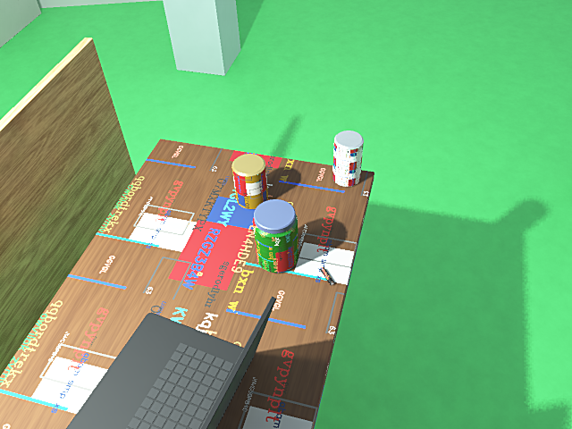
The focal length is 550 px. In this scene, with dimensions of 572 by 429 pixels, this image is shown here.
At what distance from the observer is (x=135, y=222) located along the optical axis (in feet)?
4.06

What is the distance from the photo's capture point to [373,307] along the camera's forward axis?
208.6 cm

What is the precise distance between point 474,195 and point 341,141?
1454mm

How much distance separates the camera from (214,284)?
1.11 m

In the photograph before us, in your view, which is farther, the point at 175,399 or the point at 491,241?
the point at 491,241

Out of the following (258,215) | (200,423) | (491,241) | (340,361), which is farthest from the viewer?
(491,241)

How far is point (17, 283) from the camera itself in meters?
1.17

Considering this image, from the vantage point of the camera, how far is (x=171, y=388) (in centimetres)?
94.8

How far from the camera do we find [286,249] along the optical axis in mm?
1075

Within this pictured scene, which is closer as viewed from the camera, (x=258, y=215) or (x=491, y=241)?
(x=258, y=215)

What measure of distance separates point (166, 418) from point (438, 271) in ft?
4.98

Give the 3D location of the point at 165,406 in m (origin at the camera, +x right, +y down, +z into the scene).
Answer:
(-0.204, 0.325, 0.926)

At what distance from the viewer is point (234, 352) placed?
3.255ft

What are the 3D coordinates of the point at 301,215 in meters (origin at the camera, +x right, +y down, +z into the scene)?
(0.035, 0.003, 1.236)

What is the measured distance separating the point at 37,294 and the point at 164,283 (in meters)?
0.34

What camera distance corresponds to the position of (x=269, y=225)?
1034mm

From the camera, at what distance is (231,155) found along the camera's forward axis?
1.39 m

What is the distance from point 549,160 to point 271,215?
6.717 ft

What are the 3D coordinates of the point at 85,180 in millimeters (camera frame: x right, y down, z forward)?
(-496, -85, 1352)

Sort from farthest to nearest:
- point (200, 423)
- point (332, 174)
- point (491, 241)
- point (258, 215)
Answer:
1. point (491, 241)
2. point (332, 174)
3. point (258, 215)
4. point (200, 423)

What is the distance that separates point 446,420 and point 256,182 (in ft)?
3.64

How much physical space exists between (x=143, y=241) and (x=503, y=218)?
1.72 m

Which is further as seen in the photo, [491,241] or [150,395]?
[491,241]
